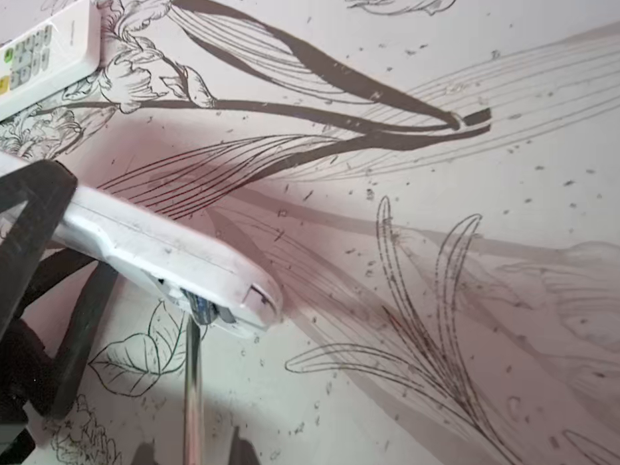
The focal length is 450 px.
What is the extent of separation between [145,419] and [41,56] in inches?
8.92

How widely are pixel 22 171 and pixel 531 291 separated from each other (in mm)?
171

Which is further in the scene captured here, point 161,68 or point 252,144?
point 161,68

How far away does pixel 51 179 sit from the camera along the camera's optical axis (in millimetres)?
135

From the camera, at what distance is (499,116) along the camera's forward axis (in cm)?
18.8

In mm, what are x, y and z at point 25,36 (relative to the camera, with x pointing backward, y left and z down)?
(-274, 198, -130)

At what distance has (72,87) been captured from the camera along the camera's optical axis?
0.268 meters

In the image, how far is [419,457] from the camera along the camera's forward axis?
15.7cm

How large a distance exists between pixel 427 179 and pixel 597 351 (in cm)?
6.9

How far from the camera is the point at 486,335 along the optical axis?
0.165m

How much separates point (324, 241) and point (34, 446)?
15.2 cm

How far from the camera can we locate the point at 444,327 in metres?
0.168

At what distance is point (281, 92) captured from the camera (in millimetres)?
218

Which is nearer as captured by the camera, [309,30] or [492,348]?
[492,348]

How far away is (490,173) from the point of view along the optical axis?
0.595ft

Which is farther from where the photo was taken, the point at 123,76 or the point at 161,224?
the point at 123,76

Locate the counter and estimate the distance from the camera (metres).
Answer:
(533,308), 0.164 metres

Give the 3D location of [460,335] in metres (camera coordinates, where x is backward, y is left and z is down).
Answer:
(-0.166, -0.046, 0.031)
